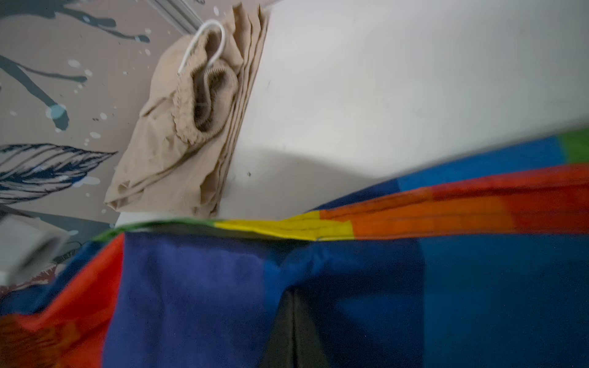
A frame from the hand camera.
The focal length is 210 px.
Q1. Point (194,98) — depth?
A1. Approximately 25.4 cm.

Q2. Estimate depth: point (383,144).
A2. Approximately 15.2 cm.

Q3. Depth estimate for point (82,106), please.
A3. Approximately 39.0 cm.

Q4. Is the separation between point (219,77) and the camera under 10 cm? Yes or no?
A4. No.

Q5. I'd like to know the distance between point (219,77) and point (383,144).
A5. Approximately 23.6 cm.

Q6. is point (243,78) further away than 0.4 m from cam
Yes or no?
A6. No.

